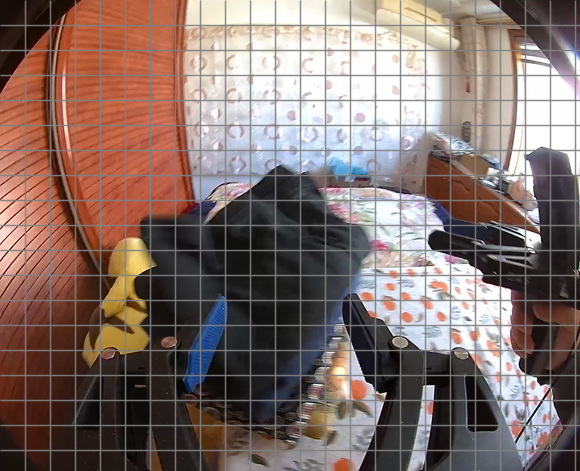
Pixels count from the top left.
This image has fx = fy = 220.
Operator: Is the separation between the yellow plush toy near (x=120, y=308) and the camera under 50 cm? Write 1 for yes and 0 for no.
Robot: 1
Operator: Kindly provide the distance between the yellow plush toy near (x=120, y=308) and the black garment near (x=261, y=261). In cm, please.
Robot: 32.6 cm.
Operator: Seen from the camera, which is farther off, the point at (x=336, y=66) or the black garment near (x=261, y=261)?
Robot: The point at (x=336, y=66).
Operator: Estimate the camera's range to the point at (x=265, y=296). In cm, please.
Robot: 15.5 cm.
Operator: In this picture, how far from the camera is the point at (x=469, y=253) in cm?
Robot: 15.5 cm.
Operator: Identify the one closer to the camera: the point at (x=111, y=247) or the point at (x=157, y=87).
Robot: The point at (x=111, y=247).
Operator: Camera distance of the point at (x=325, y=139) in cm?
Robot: 174.8 cm.
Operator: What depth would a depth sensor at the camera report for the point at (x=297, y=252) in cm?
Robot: 17.9 cm.
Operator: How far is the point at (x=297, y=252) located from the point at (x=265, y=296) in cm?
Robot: 4.6 cm.
